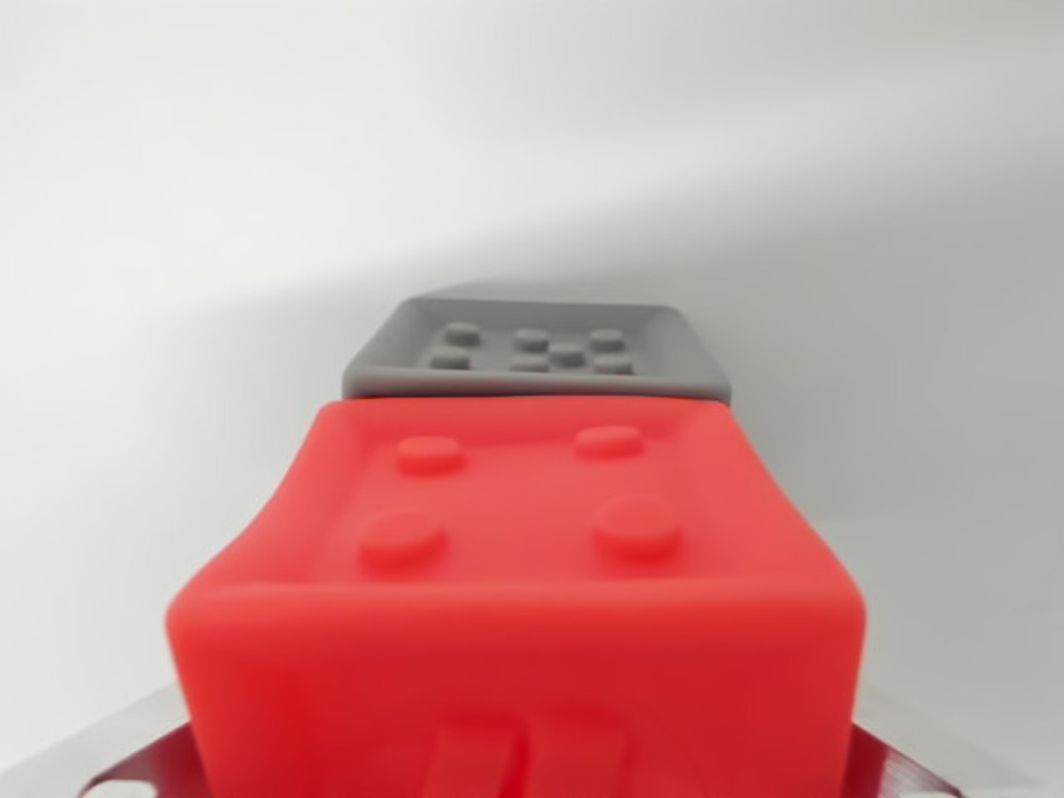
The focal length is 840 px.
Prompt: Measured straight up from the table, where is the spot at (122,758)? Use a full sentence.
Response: Measured up from the table, the spot at (122,758) is at 0.096 metres.

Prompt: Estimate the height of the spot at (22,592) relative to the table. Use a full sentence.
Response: Relative to the table, the height of the spot at (22,592) is 0.000 metres.

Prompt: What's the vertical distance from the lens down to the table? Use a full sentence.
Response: The lens's height over the table is 0.162 metres.

